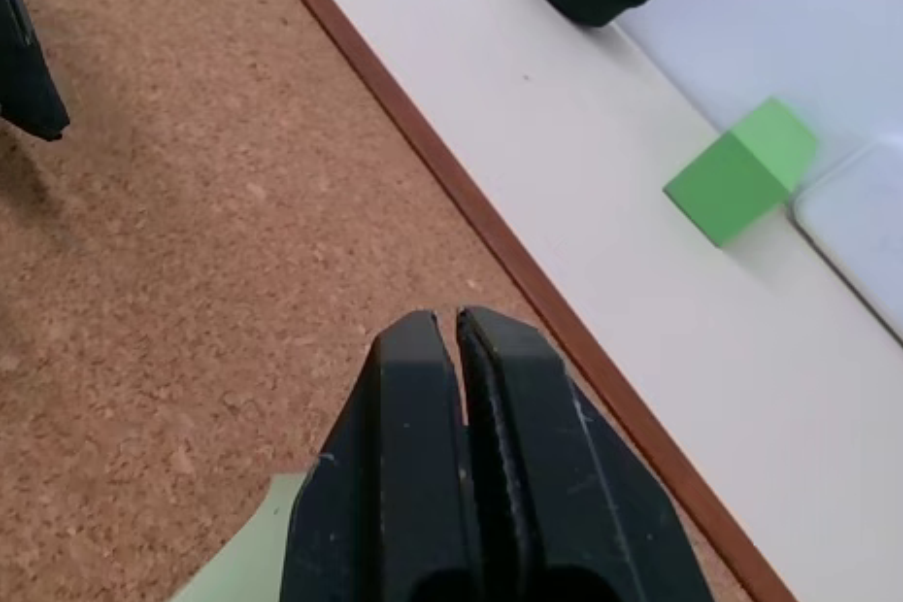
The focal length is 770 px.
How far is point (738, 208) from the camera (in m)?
0.39
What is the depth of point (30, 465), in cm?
12.5
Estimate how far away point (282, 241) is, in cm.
19.8
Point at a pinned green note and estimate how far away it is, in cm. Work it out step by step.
Location: (758, 160)
Opposite edges: (717, 138), (776, 205)
Span in pixels = √((776 - 717)² + (205 - 138)²) = 89 px
True span ≈ 4.5 cm
Depth = focal length · true span / span in pixels = 770 · 4.5 / 89 = 38.9 cm
